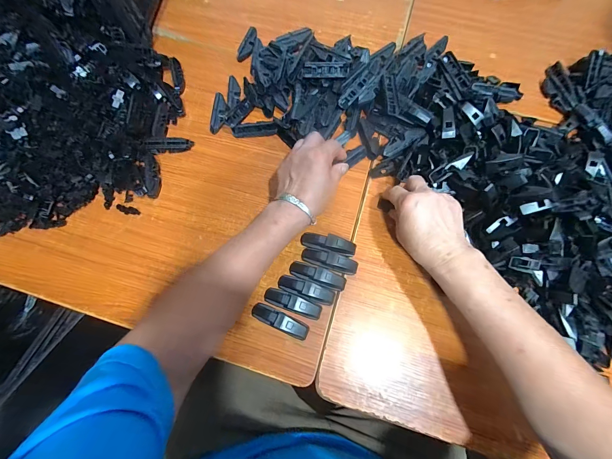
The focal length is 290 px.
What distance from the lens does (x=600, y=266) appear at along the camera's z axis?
14.85 inches

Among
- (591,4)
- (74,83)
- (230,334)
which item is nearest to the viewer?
(230,334)

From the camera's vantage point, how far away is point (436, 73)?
0.495 meters

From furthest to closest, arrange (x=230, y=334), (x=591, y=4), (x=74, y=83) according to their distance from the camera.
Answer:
(x=591, y=4) > (x=74, y=83) > (x=230, y=334)

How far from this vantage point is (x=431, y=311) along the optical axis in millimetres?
381

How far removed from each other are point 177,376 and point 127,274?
0.672 ft

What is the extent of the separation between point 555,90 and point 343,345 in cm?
56.0

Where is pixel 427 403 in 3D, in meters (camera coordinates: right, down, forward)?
(0.146, 0.209, 0.345)

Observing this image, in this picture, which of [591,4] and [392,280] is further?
[591,4]

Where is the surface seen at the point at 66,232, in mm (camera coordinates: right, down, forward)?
(-358, 5, 430)

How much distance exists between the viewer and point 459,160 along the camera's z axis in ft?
1.269

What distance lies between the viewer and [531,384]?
0.821 feet

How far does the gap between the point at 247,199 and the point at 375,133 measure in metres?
0.237

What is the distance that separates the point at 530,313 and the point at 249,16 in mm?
696

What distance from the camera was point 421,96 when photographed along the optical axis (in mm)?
455

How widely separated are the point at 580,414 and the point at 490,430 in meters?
0.154

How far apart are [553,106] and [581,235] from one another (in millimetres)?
264

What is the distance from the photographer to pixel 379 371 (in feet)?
1.174

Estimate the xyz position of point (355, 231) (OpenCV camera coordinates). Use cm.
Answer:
(7.2, 0.3, 41.8)

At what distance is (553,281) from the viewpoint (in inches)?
14.72

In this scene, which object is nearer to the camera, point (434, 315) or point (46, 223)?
point (434, 315)

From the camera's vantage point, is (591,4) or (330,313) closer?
(330,313)

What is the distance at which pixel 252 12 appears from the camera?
60.1 centimetres
